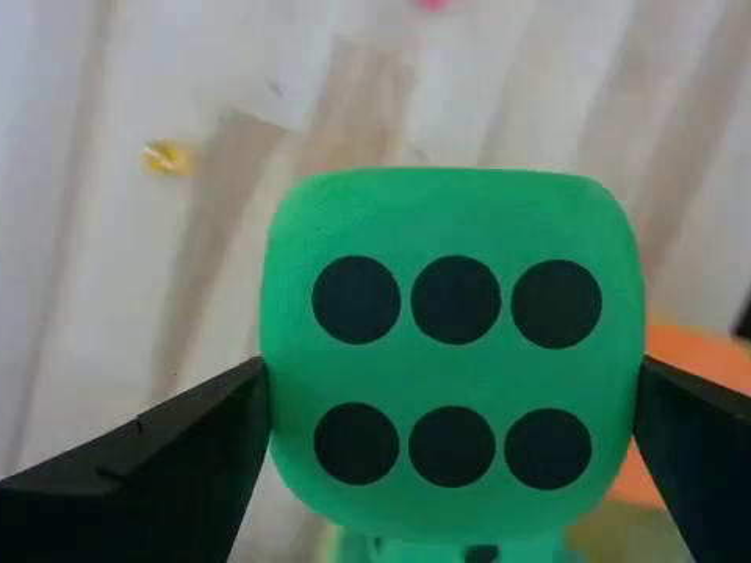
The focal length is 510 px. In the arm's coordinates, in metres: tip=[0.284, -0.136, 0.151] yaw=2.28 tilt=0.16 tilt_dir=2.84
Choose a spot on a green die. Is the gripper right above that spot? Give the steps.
Green die: pixel (449, 360)
Spot straight below the gripper: (453, 374)
Gap right in the image ≈ -0.003 m
Gap up in the image ≈ 0.008 m
Image right, in the arm's axes = (cos(yaw), sin(yaw)) = (cos(2.28), sin(2.28)) = (-0.651, 0.759)
Image up, in the arm's axes = (-sin(yaw), cos(yaw)) = (-0.759, -0.651)
Move = gap right × image right + gap up × image up = -0.003 × (-0.651, 0.759) + 0.008 × (-0.759, -0.651) = (-0.004, -0.007) m
Target = tip + move = (0.284, -0.136) + (-0.004, -0.007) = (0.280, -0.143) m
Length of the move = √((-0.004)² + (-0.007)²) = 0.008 m
Lined up (within 0.02 m)? 0.008 < 0.02, so yes
